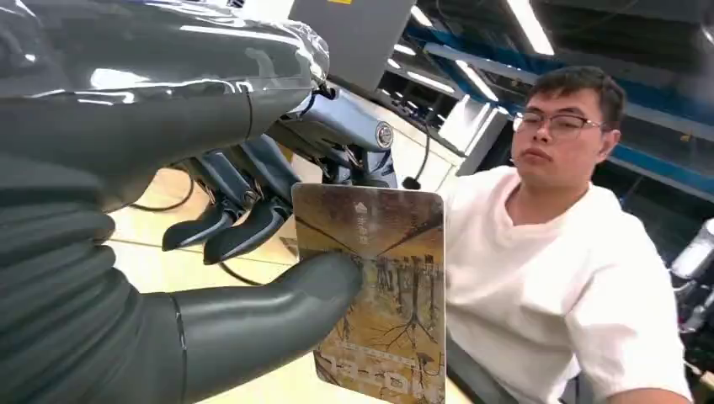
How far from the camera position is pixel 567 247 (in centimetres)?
56.6

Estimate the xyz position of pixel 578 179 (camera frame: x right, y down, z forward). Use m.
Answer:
(0.338, -0.038, 0.562)

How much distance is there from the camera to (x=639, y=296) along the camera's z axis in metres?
0.47

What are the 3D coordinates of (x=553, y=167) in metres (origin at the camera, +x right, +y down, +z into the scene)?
(0.293, -0.056, 0.551)

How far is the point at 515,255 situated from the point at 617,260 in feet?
0.48

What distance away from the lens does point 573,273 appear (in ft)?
1.80

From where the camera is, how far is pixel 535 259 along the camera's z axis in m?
0.59

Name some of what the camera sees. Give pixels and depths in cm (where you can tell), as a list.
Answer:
- card (375, 295)
- white shirt (556, 278): 56.1 cm

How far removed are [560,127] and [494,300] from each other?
29.9 cm

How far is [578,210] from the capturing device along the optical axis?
1.899 feet

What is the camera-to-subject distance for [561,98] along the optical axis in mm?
527

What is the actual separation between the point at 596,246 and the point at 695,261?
1.37 metres

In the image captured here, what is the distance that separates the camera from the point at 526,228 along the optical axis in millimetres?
610

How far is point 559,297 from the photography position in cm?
54.9

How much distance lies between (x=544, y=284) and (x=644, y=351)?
16.1 centimetres
